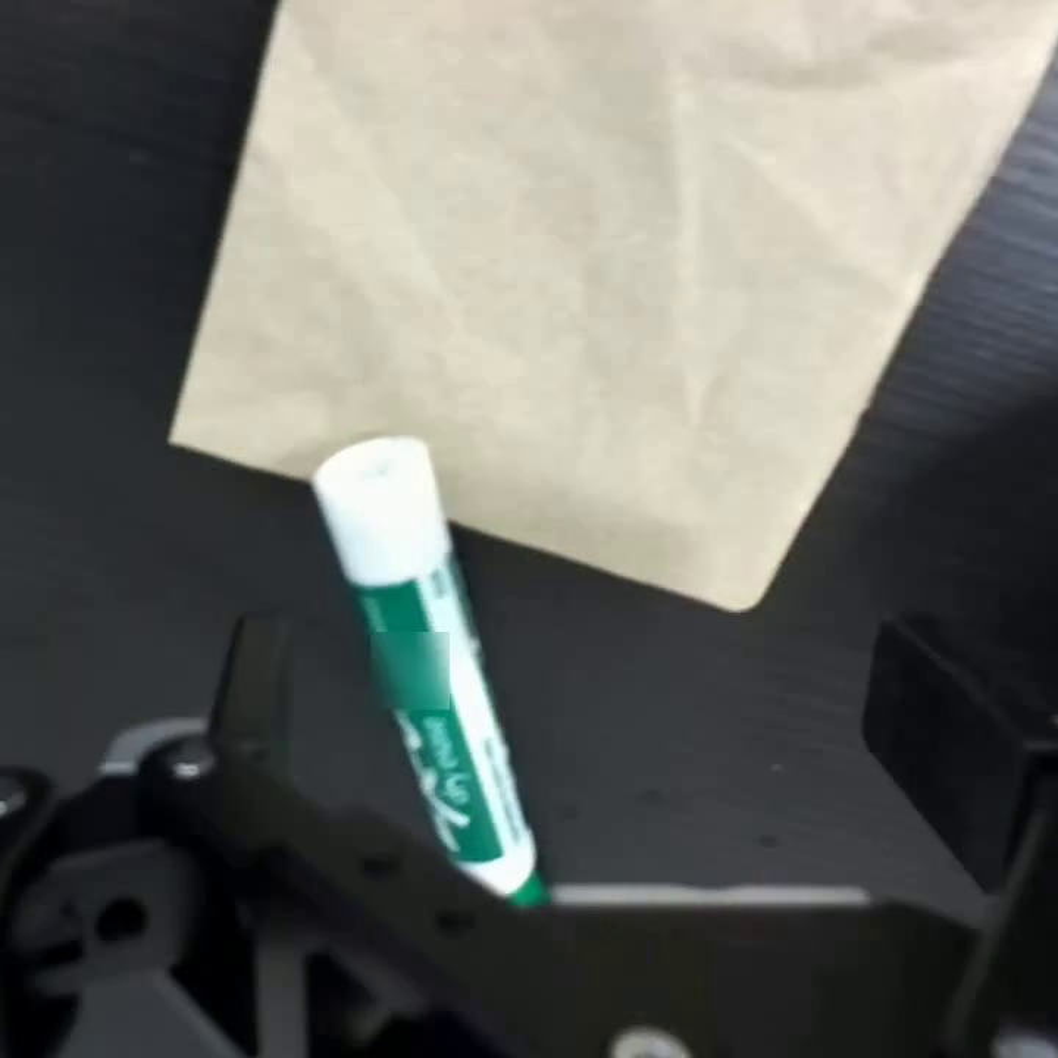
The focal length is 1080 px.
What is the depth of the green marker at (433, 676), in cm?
17.6
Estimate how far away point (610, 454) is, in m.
0.180
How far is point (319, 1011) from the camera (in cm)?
10.1
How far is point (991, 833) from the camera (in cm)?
12.9
